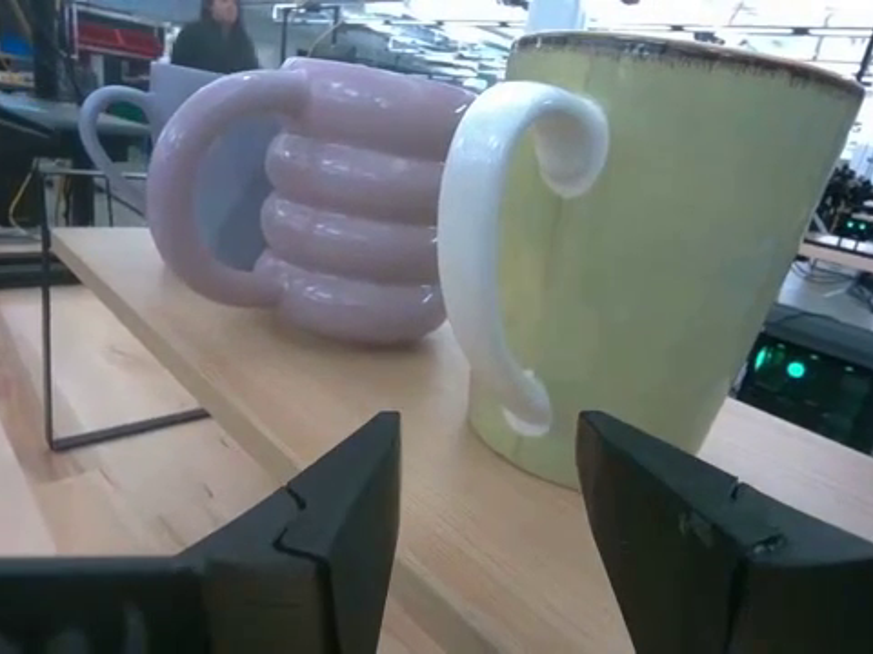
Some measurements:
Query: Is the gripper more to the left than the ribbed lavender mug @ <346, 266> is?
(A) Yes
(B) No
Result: B
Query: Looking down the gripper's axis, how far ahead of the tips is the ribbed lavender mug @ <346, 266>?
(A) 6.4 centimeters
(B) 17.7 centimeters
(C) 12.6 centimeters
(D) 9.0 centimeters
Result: C
